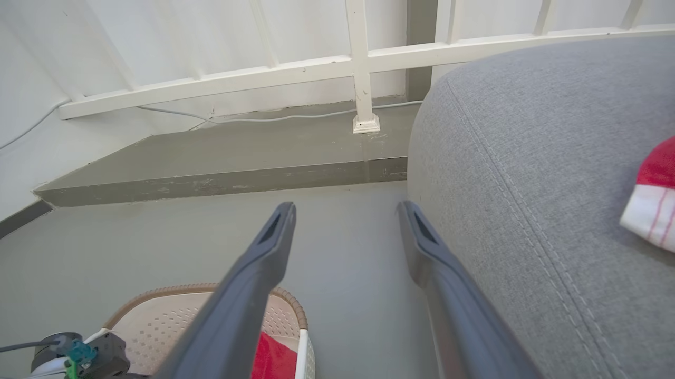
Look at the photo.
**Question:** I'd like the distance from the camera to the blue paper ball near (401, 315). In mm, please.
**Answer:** I can't find the blue paper ball in this picture.

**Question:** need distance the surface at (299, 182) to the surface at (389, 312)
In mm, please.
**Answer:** Somewhere around 359 mm.

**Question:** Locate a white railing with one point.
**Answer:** (363, 68)

